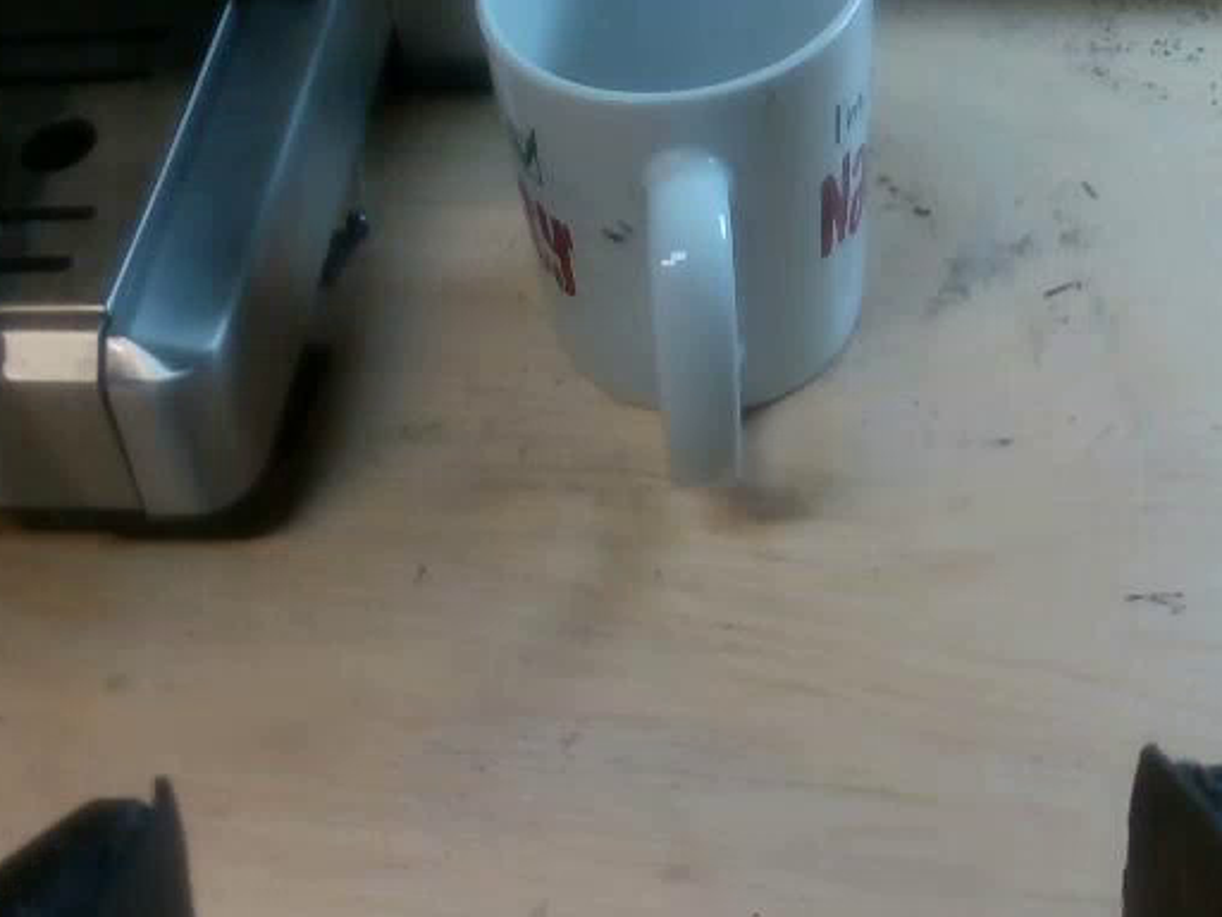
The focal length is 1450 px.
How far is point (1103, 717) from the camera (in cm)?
30.2
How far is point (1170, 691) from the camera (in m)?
0.303
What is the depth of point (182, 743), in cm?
32.3
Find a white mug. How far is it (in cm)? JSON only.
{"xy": [681, 182], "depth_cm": 28.3}
